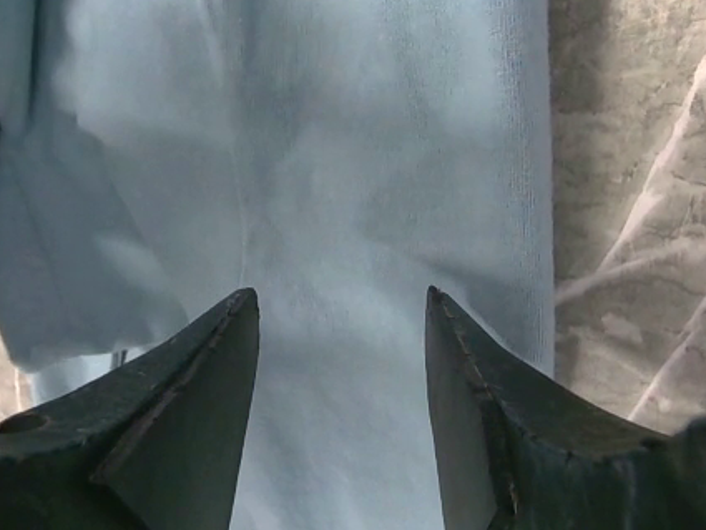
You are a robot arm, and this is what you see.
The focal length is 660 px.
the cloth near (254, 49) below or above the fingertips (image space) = above
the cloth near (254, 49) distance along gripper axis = 0.069 m
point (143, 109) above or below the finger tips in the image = above
